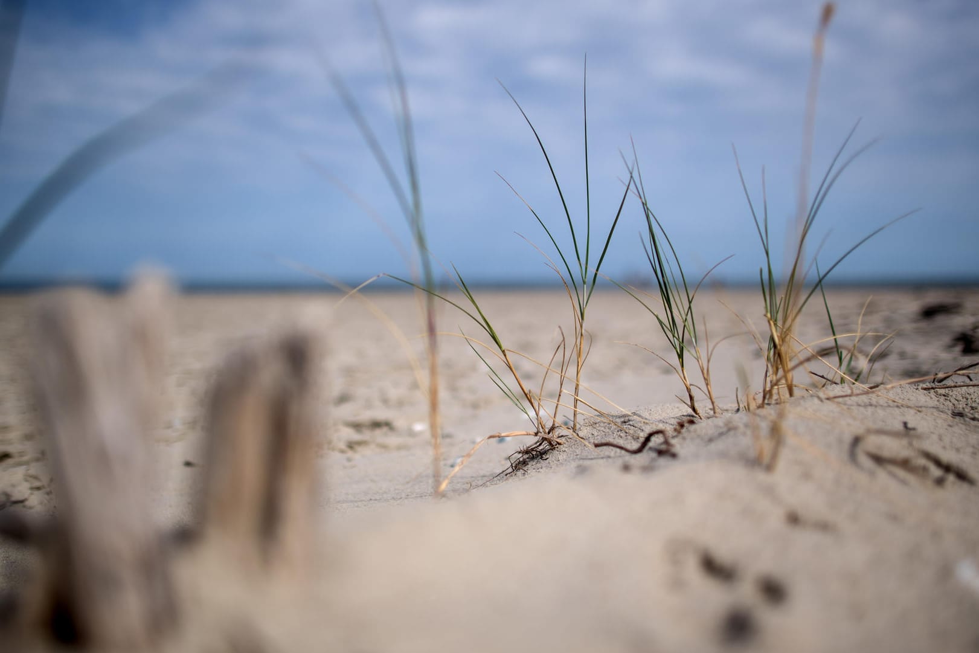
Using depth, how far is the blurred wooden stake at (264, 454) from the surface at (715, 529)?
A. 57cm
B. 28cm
B. 28cm
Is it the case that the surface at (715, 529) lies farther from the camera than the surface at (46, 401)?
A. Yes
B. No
A. Yes
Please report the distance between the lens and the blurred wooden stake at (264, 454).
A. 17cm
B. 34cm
B. 34cm
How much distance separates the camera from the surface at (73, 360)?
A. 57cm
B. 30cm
B. 30cm
